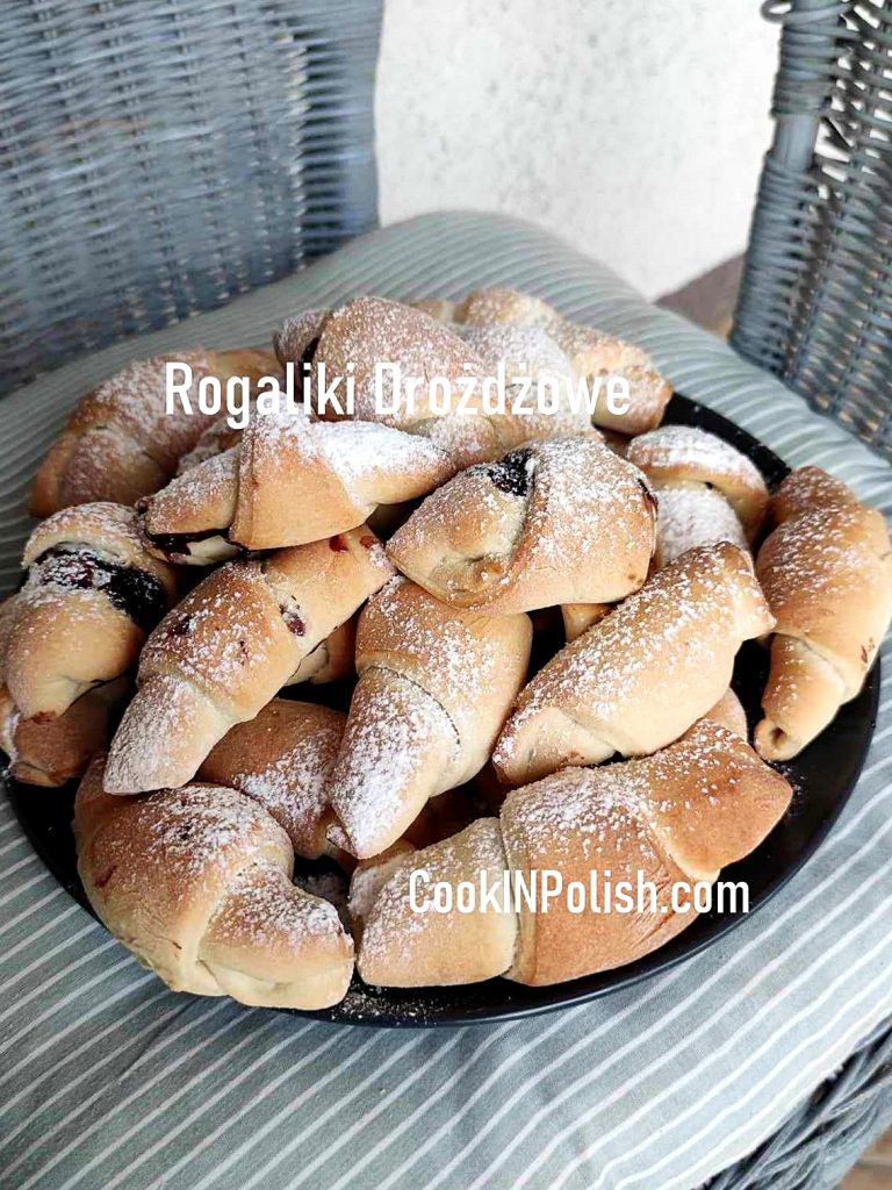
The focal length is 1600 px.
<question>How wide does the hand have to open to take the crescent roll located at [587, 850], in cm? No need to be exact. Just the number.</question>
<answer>5</answer>
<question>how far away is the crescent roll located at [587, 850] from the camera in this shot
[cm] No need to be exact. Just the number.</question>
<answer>41</answer>
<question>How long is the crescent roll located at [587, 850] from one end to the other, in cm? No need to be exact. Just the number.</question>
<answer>12</answer>
